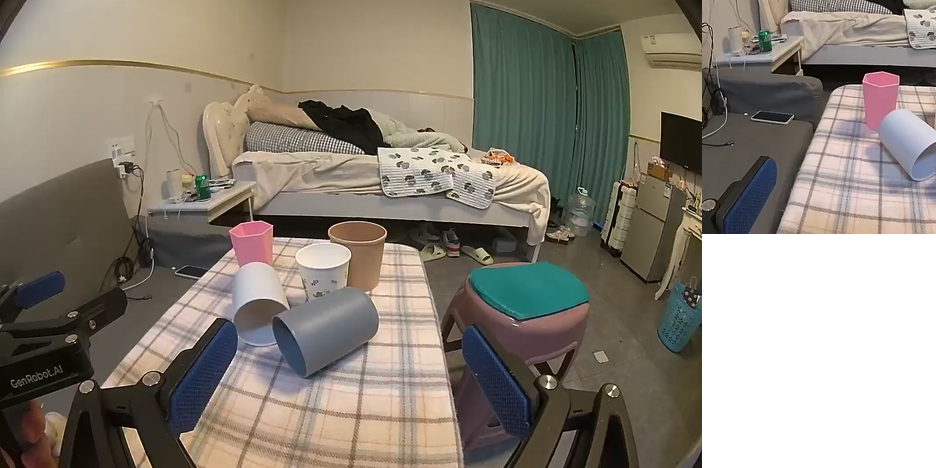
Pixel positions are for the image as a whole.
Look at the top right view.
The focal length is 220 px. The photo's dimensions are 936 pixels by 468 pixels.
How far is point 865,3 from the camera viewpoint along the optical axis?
1.41 m

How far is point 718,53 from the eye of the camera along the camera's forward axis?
1.14 metres

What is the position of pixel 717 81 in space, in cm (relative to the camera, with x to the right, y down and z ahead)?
(-44.7, -13.9, 87.1)

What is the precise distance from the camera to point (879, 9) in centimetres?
137.4

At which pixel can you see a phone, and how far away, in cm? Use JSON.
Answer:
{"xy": [773, 117], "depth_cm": 84.4}

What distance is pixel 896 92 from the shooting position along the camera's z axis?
0.35m

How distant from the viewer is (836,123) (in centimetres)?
42.8

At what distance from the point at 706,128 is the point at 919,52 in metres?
1.32

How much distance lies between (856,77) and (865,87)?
145.3 centimetres

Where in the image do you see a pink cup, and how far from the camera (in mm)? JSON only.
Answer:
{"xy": [879, 98], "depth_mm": 354}

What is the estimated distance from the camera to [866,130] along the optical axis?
1.304 feet

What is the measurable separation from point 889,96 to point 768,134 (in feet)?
1.68

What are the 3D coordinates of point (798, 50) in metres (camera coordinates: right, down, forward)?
(-0.142, -0.433, 1.404)

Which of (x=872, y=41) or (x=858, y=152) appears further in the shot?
(x=872, y=41)

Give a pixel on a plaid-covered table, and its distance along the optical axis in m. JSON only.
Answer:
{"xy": [859, 223], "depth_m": 0.238}

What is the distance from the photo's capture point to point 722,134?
0.77 meters

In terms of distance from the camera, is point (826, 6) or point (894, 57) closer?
point (894, 57)

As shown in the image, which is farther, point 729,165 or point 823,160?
point 729,165

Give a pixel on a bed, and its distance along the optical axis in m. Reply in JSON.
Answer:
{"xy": [891, 27], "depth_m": 1.302}

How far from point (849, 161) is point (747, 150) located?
1.500 ft

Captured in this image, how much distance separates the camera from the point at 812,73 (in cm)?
182.3
